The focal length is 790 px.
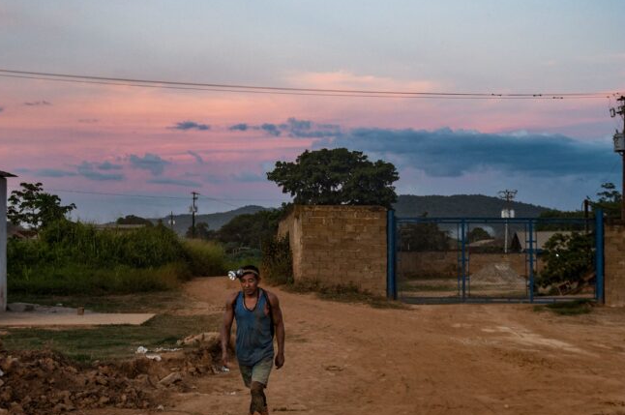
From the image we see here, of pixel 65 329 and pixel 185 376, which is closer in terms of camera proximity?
pixel 185 376

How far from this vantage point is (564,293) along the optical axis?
2567cm

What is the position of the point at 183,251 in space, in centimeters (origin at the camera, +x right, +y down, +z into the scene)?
(-589, 199, 3619)

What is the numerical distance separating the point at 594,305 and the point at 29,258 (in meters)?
20.3

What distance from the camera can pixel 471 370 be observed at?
12.1m

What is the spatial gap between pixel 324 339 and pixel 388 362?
2663mm

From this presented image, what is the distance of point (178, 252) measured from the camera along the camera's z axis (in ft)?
116

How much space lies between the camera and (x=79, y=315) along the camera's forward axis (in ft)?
63.8

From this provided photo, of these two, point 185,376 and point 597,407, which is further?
point 185,376

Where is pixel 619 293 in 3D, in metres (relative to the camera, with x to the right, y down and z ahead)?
(8.35, 2.34, 21.69)

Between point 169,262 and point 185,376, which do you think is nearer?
point 185,376

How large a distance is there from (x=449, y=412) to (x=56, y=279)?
21.3 m

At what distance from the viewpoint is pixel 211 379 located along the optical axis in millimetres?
11057

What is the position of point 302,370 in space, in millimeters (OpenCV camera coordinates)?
(-153, 2444, 11874)

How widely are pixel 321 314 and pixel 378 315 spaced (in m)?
1.42

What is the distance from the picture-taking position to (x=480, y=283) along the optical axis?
3639 centimetres

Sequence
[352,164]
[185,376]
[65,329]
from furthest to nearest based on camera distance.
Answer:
[352,164]
[65,329]
[185,376]

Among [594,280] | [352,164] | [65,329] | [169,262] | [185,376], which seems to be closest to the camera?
[185,376]

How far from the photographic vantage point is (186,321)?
18.6 meters

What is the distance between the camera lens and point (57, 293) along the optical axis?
2607 centimetres

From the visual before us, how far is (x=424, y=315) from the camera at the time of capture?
64.8 ft

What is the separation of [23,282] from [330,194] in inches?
1546

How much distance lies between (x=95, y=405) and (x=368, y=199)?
53301 millimetres
